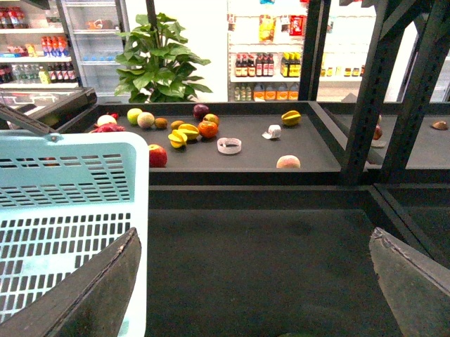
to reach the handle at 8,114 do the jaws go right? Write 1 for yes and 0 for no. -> 0
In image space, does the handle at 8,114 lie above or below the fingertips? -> Above.
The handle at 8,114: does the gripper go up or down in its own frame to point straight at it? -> Down.
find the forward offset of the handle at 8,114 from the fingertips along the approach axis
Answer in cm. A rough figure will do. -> 26 cm.
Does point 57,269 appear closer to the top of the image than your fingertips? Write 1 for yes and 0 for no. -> 0.
